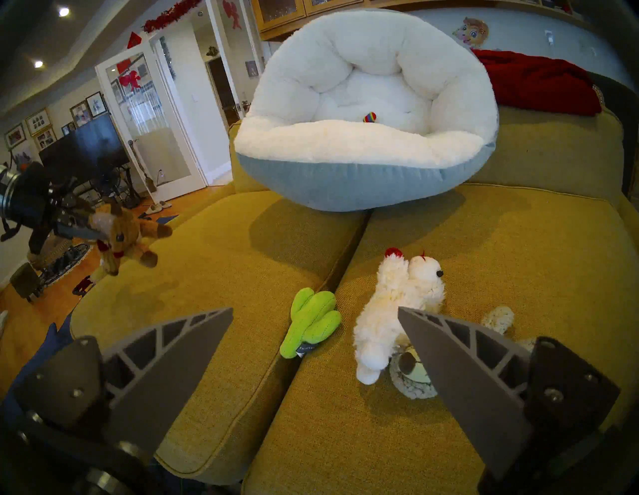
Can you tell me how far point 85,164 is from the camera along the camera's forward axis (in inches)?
115.79

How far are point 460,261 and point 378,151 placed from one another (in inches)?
7.95

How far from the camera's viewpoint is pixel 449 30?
137.7cm

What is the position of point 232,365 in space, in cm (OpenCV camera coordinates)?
(-10.7, 15.6, 30.1)

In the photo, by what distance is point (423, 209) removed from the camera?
1.545 feet

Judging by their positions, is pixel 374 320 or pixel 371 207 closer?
pixel 374 320

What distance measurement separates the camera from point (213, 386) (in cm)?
28.1

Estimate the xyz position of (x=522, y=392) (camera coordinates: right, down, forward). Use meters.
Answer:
(0.052, 0.037, 0.049)

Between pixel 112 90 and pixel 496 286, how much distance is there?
4.12m

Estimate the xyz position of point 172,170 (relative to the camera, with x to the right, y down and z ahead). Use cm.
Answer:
(-203.1, -107.1, 326.8)

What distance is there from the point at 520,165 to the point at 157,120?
12.339ft

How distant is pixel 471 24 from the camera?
50.45 inches

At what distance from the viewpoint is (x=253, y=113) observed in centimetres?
50.8

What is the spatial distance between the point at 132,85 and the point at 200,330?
12.974ft

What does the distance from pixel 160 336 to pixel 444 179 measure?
39.0 cm

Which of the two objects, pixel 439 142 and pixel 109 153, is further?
pixel 109 153

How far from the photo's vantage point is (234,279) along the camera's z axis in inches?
16.56

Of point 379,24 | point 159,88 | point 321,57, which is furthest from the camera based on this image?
point 159,88

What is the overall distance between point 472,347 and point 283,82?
1.900 ft

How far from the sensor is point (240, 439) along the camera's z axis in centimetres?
25.7

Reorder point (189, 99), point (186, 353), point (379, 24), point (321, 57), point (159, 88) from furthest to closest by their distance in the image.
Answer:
point (189, 99)
point (159, 88)
point (321, 57)
point (379, 24)
point (186, 353)

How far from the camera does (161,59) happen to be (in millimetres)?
2482
